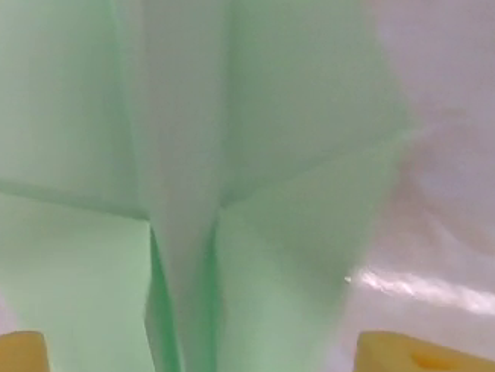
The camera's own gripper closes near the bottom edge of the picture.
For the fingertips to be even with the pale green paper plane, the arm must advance 6.4 centimeters.
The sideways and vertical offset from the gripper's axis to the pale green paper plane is 0.7 centimeters left and 0.9 centimeters up.
